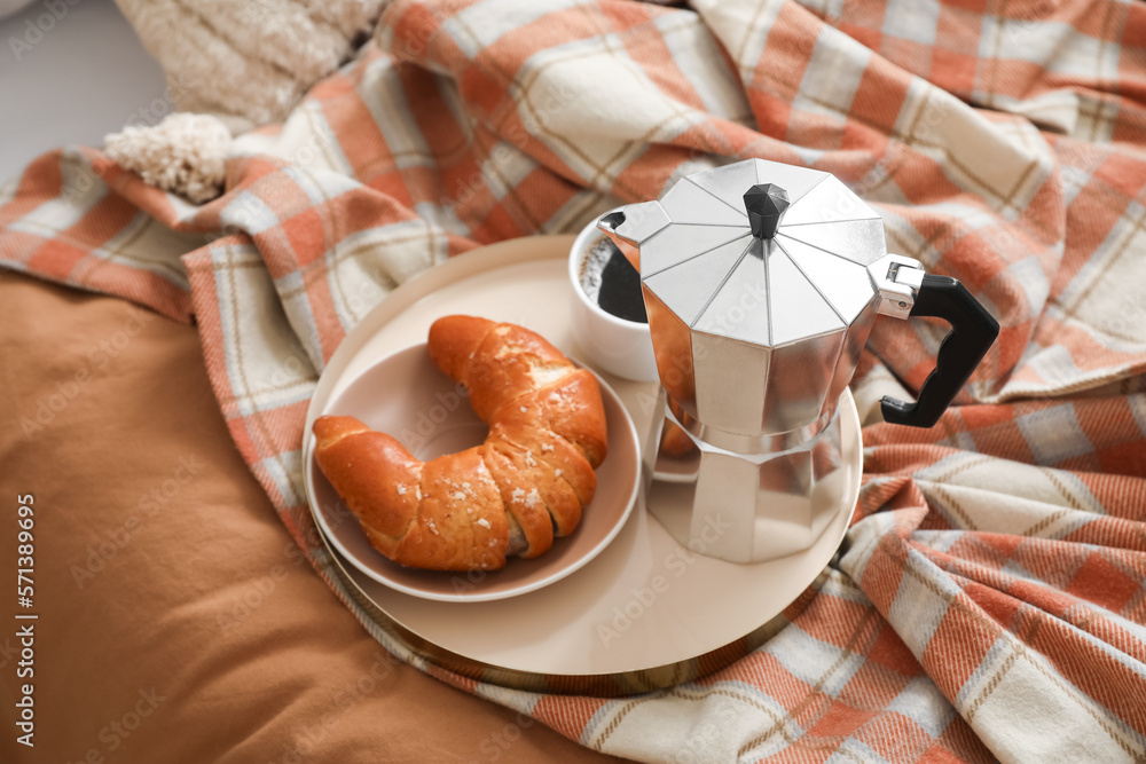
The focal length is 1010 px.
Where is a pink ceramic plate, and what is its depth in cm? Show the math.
Position in the image: (450, 431)
Edge pixels: (308, 433), (618, 529)
Size in the image = √((618 - 308)² + (529 - 433)²) = 325 px
Physical size ≈ 17.1 cm
Depth = focal length × physical size / size in the image = 1010 × 17.1 / 325 = 53.1 cm
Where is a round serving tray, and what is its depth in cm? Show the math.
Position in the image: (628, 580)
Edge pixels: (385, 300), (701, 671)
Size in the image = √((701 - 385)² + (671 - 300)²) = 487 px
Physical size ≈ 24.3 cm
Depth = focal length × physical size / size in the image = 1010 × 24.3 / 487 = 50.4 cm
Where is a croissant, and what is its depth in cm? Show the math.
Position in the image: (484, 474)
Edge pixels: (362, 527), (596, 383)
Size in the image = √((596 - 362)² + (527 - 383)²) = 275 px
Physical size ≈ 13.5 cm
Depth = focal length × physical size / size in the image = 1010 × 13.5 / 275 = 49.6 cm
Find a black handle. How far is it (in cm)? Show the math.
Position in the image: (950, 351)
Edge pixels: (919, 426), (966, 288)
Size in the image = √((966 - 919)² + (426 - 288)²) = 146 px
Physical size ≈ 6.2 cm
Depth = focal length × physical size / size in the image = 1010 × 6.2 / 146 = 42.9 cm
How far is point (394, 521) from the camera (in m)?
0.484
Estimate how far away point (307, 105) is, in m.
0.696
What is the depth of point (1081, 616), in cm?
49.0
